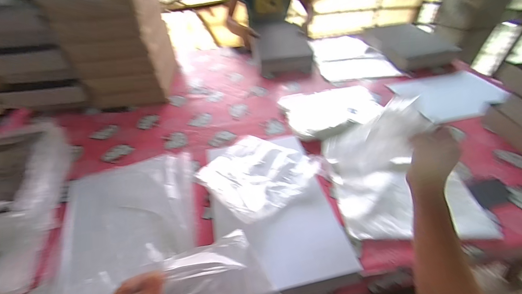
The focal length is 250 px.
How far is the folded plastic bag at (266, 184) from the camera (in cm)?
60.0
